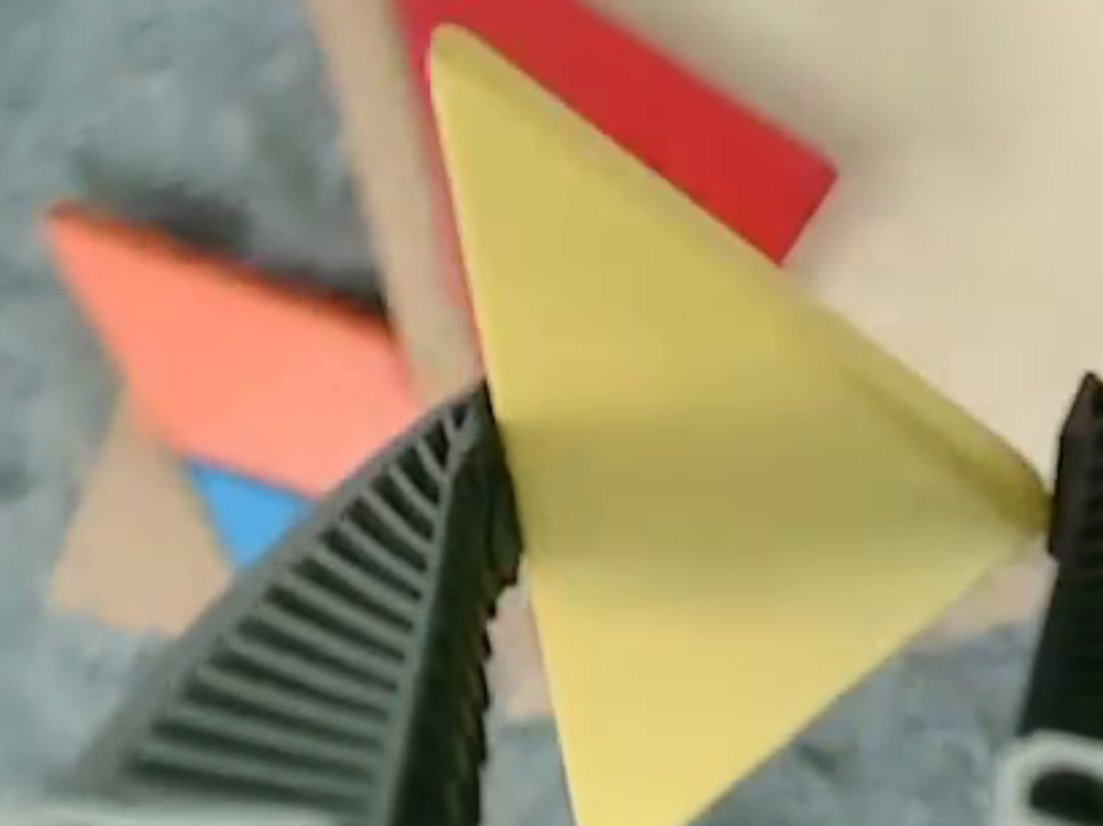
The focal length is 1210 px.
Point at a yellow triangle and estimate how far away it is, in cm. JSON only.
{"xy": [751, 499], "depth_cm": 11.3}
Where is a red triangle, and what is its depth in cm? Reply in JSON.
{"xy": [727, 157], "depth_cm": 15.8}
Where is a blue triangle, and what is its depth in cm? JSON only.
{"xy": [248, 512], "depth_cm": 17.4}
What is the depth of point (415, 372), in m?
0.164
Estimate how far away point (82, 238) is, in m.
0.161
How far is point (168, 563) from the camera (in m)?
0.181
